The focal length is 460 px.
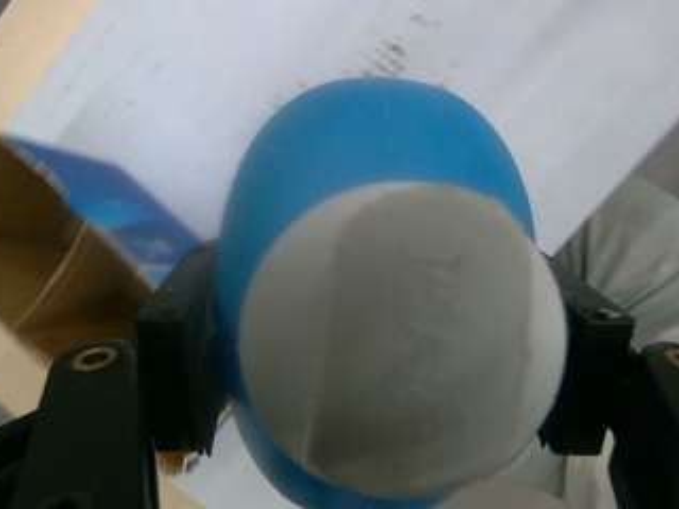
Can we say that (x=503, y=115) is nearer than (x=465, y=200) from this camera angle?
No

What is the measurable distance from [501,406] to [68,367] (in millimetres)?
64

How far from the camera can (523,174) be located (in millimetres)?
437

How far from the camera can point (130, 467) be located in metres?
0.051

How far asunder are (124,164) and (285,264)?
45.1cm

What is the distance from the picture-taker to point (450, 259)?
2.52 inches

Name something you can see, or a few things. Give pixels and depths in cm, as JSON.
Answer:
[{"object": "white cap", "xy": [402, 340], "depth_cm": 6.4}]

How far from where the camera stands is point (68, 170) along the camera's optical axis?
33.6 cm

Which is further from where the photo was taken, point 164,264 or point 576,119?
point 576,119

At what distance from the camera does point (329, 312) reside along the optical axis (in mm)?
63

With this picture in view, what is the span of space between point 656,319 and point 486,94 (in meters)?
0.327

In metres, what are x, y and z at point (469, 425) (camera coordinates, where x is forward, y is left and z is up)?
(0.066, -0.018, -0.024)

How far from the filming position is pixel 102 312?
0.390 m

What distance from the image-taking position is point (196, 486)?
18.72 inches

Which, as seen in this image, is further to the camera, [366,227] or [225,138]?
[225,138]

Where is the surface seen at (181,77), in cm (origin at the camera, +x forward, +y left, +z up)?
(44.4, 15.6, 17.5)

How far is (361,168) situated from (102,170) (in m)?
0.397

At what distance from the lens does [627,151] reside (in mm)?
432
